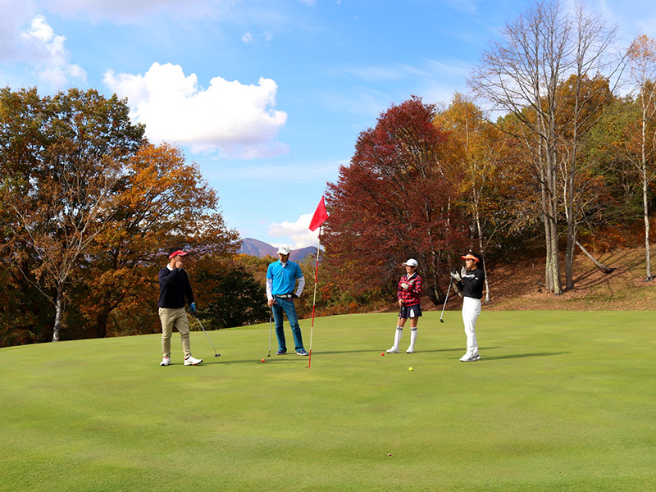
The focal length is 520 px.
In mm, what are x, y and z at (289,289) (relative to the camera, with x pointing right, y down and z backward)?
(-887, 980, -11859)

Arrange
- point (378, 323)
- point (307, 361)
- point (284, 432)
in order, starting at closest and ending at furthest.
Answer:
point (284, 432) → point (307, 361) → point (378, 323)

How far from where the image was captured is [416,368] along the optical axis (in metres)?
9.64

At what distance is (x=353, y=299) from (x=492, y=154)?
17.0 m

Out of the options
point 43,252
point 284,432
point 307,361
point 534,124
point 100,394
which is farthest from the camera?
point 534,124

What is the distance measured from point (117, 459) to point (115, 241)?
29160 mm

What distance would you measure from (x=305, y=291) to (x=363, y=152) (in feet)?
63.1

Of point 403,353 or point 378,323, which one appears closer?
point 403,353

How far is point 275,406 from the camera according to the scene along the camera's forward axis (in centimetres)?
686

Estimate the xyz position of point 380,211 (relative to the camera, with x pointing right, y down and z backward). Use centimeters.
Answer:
(376, -242, -3700)

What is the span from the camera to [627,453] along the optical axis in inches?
188

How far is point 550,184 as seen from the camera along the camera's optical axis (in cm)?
3256

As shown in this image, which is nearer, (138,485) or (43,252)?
(138,485)

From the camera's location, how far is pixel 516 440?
5250 mm

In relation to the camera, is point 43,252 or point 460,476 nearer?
point 460,476

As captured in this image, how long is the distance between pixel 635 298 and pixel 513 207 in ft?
33.1

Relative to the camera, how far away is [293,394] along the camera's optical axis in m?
7.59

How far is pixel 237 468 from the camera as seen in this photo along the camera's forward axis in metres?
4.60

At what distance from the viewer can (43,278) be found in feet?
114

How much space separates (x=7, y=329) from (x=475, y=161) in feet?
107

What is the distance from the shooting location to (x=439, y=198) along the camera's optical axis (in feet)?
114

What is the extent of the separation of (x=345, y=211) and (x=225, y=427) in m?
32.0

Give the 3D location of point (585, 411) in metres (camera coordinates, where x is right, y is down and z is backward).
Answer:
(3.10, 1.99, -6.27)
